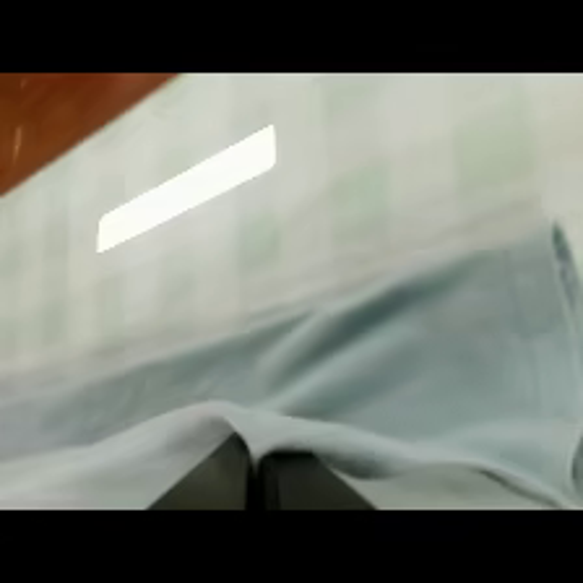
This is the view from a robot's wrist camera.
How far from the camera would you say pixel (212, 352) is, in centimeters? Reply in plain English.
41.0 centimetres from the camera.

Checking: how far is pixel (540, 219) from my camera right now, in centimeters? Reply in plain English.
It's about 28.5 centimetres away.

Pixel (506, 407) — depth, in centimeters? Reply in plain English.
The camera is 28.4 centimetres from pixel (506, 407).

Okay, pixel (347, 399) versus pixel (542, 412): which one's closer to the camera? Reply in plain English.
It's pixel (542, 412).

